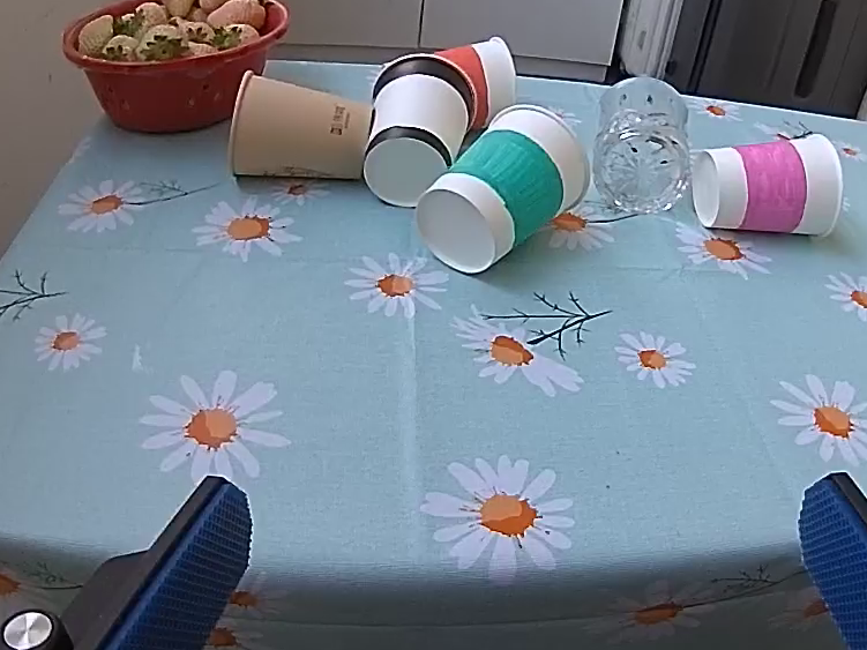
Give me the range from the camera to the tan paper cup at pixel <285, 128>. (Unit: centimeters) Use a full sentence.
The z-distance from the camera to the tan paper cup at pixel <285, 128> is 42.2cm.
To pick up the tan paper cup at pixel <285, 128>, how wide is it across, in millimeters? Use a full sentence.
A gripper closing on the tan paper cup at pixel <285, 128> needs an opening of about 58mm.
